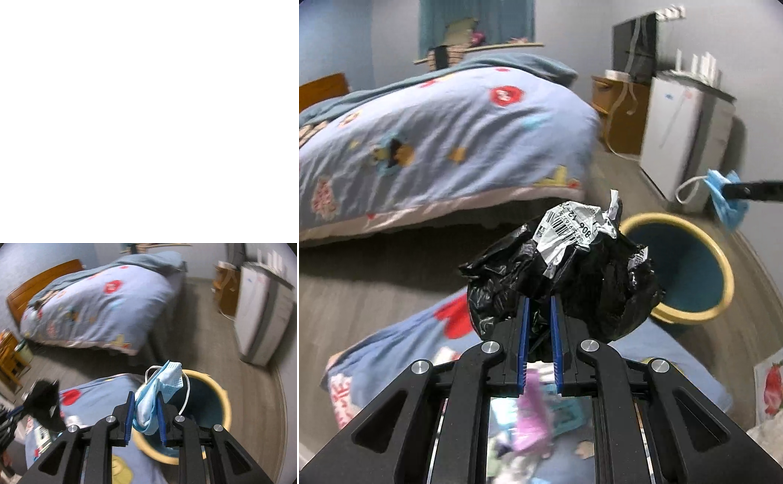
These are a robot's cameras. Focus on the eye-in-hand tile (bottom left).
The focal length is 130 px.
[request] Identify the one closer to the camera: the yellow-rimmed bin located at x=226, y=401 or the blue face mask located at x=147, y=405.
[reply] blue face mask
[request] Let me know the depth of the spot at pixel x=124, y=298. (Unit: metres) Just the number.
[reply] 0.352
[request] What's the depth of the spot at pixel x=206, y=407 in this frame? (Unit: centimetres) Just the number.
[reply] 37.3
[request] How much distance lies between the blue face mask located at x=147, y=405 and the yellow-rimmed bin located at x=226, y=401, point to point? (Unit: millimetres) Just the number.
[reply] 267
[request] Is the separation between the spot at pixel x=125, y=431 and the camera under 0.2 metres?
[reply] Yes.
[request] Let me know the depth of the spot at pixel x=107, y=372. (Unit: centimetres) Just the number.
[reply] 74.9
